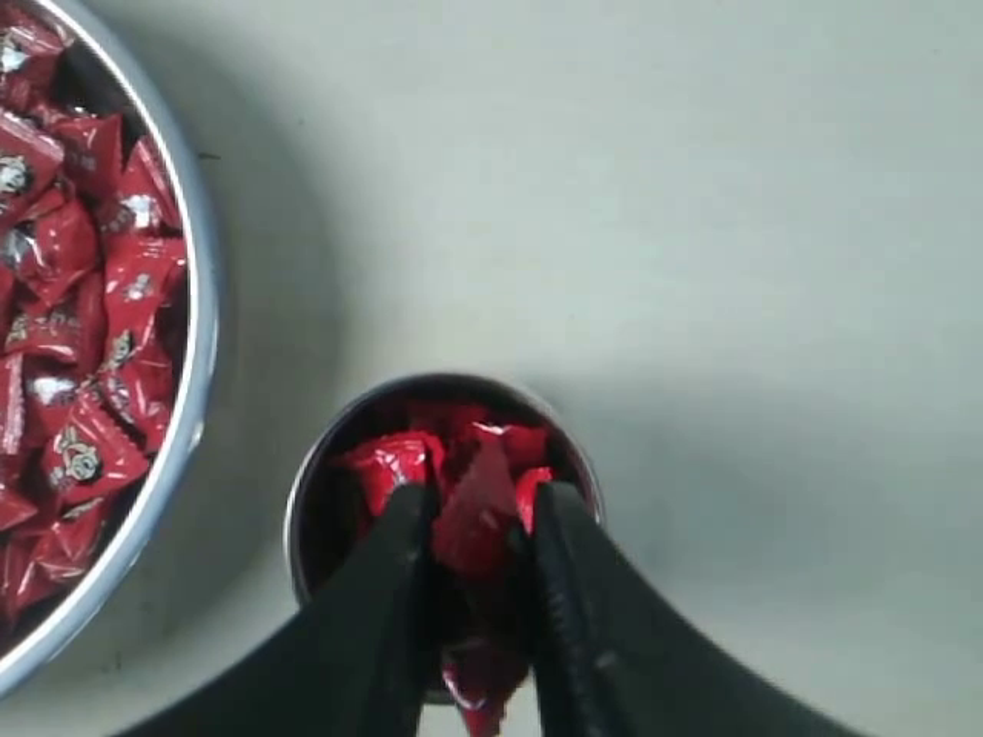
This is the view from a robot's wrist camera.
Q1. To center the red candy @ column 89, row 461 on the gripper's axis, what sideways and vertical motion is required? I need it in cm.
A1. It's 11 cm left and 3 cm down.

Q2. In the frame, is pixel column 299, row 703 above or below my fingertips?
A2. Pixel column 299, row 703 appears below the fingertips in the frame.

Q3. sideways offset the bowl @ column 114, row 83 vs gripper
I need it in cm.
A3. Probably 10 cm left.

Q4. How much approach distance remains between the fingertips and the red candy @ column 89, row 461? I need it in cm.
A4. About 9 cm along the axis.

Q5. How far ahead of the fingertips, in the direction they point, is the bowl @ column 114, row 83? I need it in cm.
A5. 13 cm.

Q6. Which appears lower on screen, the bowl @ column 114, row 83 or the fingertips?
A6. In the shot, the fingertips appear lower than the bowl @ column 114, row 83.

